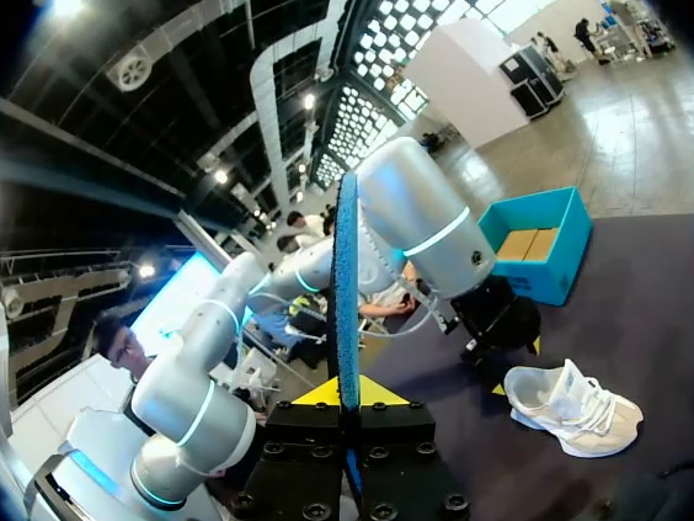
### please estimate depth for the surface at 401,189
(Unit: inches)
Maybe 10.2 inches.

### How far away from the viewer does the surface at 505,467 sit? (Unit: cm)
The depth is 28.6 centimeters.

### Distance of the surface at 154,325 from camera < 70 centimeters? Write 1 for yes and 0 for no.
0

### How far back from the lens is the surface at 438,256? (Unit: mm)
Looks like 268 millimeters.

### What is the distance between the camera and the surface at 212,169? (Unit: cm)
582.9 centimeters.

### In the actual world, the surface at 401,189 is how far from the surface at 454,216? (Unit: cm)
Somewhere around 6.4 centimeters.

